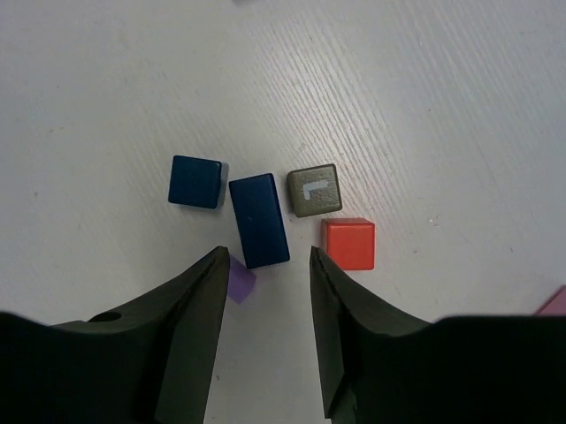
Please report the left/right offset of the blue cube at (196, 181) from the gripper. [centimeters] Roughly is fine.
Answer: left by 5 centimeters
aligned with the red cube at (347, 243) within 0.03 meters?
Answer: no
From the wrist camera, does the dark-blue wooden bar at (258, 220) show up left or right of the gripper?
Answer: left
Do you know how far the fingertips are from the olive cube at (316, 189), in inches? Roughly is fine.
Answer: 3 inches
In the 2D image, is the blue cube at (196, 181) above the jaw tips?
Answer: yes
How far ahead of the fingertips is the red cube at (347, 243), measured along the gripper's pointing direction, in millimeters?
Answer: 42 millimeters
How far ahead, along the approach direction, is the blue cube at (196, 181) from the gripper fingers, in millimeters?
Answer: 68 millimeters
